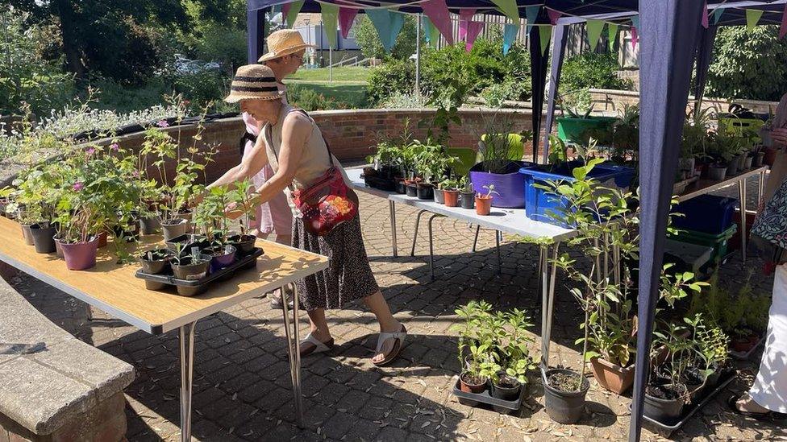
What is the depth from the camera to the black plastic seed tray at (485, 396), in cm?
301.4
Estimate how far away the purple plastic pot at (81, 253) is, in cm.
249.6
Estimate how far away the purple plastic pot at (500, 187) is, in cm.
357.4
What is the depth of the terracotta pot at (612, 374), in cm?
314.6
